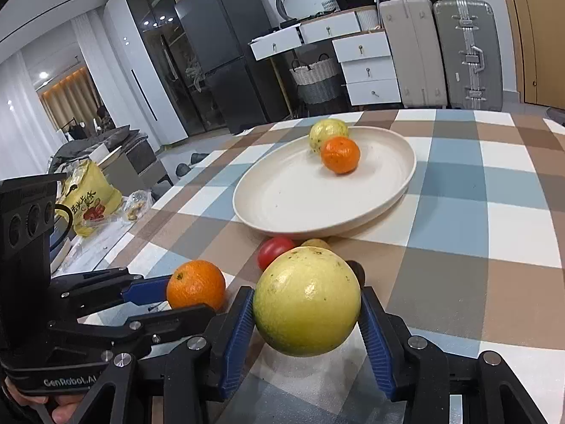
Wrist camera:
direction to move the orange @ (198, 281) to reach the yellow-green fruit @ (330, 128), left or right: right
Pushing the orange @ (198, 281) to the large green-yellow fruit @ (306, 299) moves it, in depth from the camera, closer
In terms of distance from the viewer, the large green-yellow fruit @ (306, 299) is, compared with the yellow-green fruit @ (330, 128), closer.
